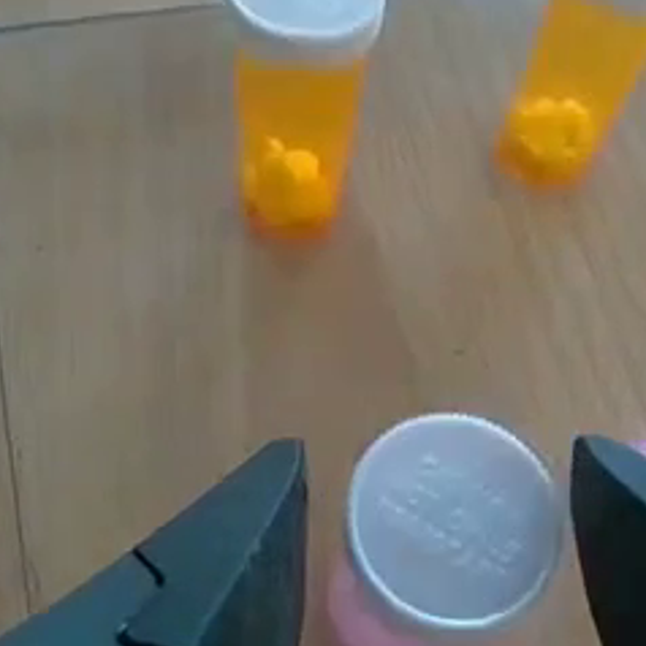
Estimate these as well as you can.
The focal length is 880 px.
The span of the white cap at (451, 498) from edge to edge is 1.0 inches.
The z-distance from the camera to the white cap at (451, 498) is 4.1 inches.
